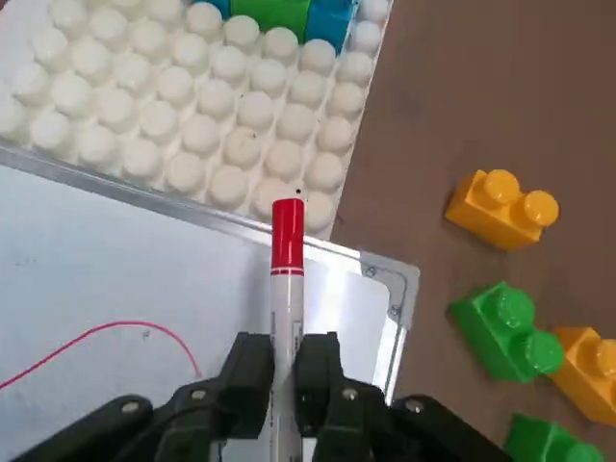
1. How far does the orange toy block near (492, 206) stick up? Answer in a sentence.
It's 5.5 cm tall.
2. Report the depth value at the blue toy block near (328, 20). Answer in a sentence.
The depth is 27.9 cm.
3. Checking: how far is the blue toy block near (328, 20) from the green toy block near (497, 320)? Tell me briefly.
Best guess: 24.7 cm.
